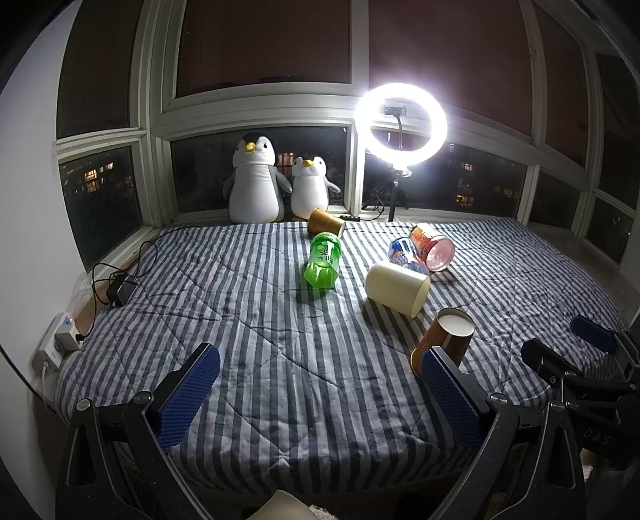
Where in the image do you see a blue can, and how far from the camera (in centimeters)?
(402, 250), 47.2 centimeters

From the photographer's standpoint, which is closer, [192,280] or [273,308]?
[273,308]

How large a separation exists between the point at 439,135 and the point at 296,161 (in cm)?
43.5

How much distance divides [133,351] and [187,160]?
2.312 feet

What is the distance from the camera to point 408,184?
2.776ft

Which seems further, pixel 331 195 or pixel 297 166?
pixel 331 195

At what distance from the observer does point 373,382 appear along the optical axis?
0.924 feet

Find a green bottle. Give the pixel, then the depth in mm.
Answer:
[323, 260], 435 mm

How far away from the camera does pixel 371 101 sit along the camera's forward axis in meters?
0.539

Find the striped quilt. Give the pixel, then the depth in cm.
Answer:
(256, 320), 37.6 cm

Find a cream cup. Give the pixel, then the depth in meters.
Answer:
[396,287], 0.374 meters

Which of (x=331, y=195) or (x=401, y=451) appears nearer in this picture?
(x=401, y=451)

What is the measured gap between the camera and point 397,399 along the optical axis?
0.859 ft

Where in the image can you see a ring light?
(400, 124)

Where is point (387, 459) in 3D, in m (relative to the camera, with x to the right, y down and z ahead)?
(0.070, 0.198, 0.199)

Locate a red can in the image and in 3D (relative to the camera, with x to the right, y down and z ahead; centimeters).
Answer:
[434, 248], at (23.9, -5.1, 48.2)

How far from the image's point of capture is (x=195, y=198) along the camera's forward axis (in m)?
0.806

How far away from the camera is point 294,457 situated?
0.202 m

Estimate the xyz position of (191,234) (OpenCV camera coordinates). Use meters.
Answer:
(-0.388, -0.114, 0.653)

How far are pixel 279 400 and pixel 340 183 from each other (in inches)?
29.23

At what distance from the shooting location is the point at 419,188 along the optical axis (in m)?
0.858

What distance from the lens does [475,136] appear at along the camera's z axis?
2.266 ft

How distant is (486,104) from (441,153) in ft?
1.077
